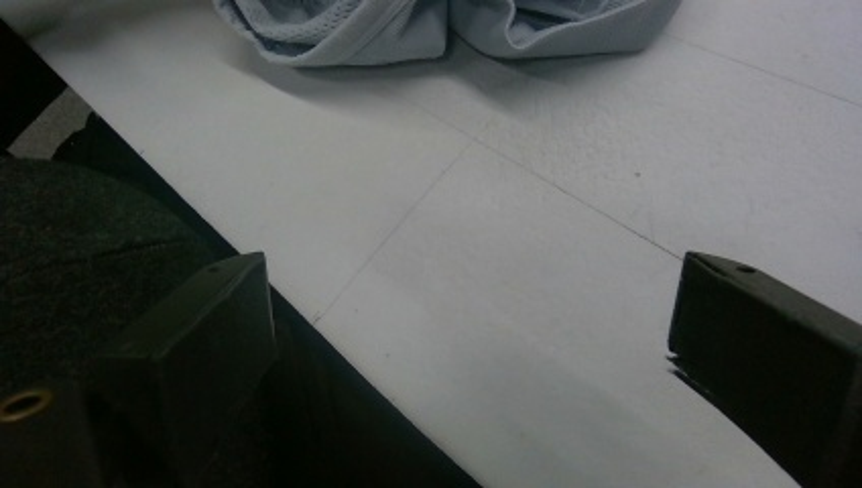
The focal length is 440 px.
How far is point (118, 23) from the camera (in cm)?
30.0
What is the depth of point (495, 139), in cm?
20.2
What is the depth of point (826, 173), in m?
0.164
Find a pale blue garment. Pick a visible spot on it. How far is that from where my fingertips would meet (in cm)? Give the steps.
Where the fingertips would meet: pixel (465, 269), depth ≈ 11.2 cm
Pale blue garment: pixel (305, 33), depth ≈ 21.8 cm
Ahead = object depth - fingertip depth = 21.8 - 11.2 = 10.6 cm
Right of the fingertips ≈ -7.1 cm
Down from the fingertips ≈ -11.1 cm
Straight-line distance = √(ahead² + right² + down²) = √(10.6² + (-7.1)² + (-11.1)²) = 16.9 cm
